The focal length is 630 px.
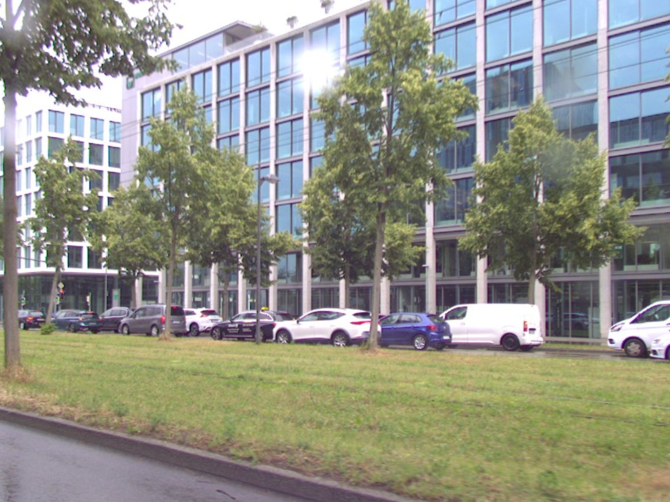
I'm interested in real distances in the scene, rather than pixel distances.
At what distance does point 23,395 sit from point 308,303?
138 feet

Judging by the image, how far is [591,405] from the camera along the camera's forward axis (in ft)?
29.4

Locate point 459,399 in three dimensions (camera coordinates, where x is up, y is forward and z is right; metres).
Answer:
(-2.18, 9.57, 1.88)

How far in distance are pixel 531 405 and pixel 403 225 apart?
10.3m

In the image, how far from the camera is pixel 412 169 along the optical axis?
19.6 m

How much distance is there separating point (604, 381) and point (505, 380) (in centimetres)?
206

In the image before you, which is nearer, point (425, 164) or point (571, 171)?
point (425, 164)

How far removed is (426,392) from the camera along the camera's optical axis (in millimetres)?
10326

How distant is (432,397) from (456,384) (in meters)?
1.88

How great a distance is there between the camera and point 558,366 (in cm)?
1575

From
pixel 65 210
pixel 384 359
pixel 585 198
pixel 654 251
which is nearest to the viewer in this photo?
pixel 384 359

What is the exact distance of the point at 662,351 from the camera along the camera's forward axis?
19444 mm

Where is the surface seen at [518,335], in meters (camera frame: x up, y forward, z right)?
(-3.19, 24.86, 7.08)

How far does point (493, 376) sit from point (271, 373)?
458cm

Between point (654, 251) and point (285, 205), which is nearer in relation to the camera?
point (654, 251)

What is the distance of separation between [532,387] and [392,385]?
2.43 metres

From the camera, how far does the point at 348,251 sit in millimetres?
34769

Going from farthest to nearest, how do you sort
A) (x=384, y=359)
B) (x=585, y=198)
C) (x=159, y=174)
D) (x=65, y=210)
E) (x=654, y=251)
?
(x=654, y=251) → (x=65, y=210) → (x=585, y=198) → (x=159, y=174) → (x=384, y=359)

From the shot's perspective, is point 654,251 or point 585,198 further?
point 654,251

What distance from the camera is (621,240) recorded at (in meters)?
27.9

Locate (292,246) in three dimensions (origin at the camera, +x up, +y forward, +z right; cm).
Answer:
(27, 4189, -284)

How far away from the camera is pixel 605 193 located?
27493 mm

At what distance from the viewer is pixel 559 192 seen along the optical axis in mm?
28877
